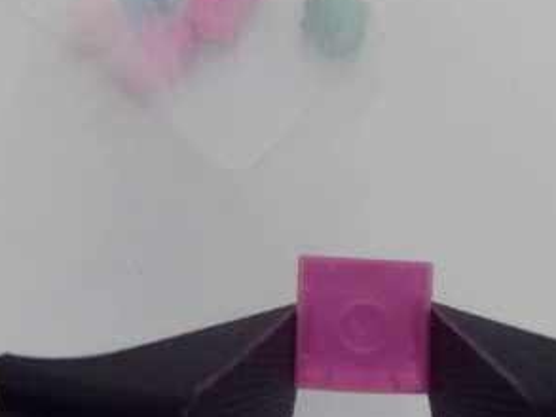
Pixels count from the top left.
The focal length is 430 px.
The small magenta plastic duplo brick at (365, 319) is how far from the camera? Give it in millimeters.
approx. 94 mm
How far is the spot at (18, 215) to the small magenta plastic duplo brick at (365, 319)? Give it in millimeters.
approx. 193 mm
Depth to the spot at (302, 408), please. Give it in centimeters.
approx. 17 cm
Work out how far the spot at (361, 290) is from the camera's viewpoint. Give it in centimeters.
approx. 9 cm
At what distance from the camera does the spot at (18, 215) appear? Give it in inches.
approx. 8 in
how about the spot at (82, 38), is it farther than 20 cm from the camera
yes
